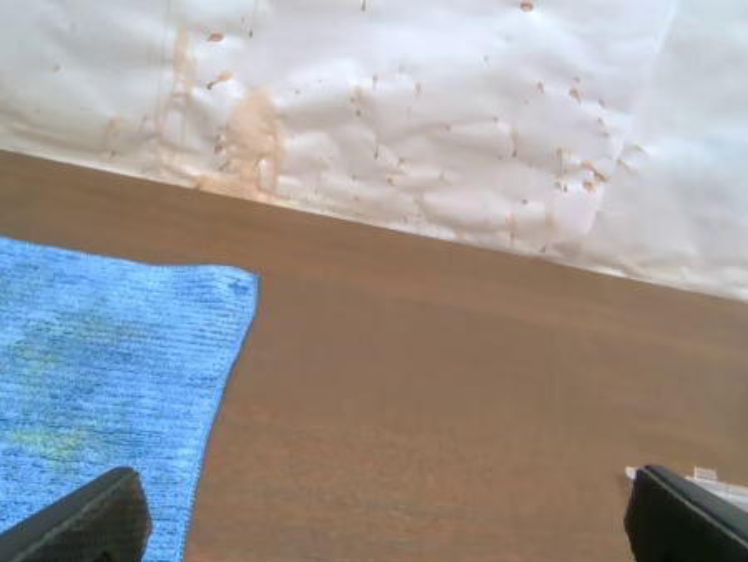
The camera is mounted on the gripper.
distance from fingertips to the cloth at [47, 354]? (in cm) -> 31.5
